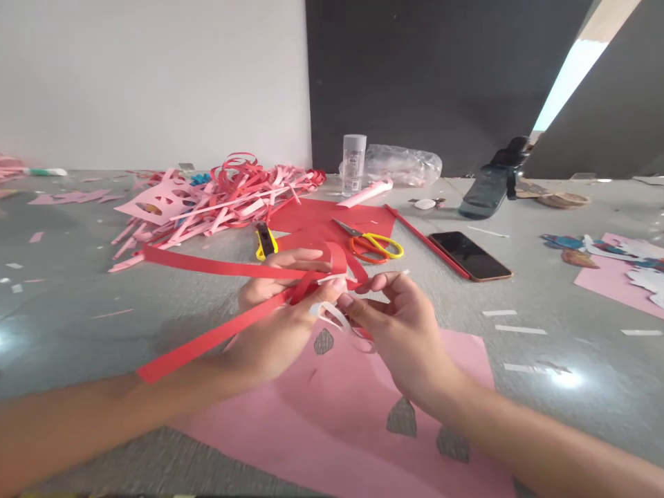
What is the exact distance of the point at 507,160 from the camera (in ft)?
1.397

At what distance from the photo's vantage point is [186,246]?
0.459 meters

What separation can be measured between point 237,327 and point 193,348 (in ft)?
0.096

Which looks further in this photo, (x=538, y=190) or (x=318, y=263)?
(x=538, y=190)

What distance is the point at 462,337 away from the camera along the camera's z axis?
270 millimetres

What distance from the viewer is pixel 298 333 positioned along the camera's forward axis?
0.183 meters

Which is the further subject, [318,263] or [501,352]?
[501,352]

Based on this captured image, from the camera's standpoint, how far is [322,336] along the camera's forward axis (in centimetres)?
27.7

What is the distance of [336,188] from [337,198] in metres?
0.072

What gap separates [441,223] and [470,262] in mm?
201

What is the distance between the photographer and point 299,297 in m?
0.208

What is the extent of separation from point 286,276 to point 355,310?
77mm

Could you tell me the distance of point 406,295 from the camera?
0.207 metres

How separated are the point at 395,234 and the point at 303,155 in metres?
0.599

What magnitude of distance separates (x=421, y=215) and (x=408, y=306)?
43.1cm

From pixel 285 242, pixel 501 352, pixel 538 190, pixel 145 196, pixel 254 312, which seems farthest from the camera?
pixel 538 190

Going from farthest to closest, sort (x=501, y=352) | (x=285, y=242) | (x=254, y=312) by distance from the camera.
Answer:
(x=285, y=242) → (x=501, y=352) → (x=254, y=312)

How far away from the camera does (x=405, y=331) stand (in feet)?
0.561

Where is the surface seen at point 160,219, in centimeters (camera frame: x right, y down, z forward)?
(-38.8, -8.8, 51.5)

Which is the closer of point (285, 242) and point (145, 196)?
point (285, 242)

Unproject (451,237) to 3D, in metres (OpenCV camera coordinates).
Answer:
(0.376, -0.048, 0.666)

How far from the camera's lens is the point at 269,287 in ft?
0.656

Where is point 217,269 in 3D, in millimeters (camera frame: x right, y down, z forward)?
(-95, 23, 186)
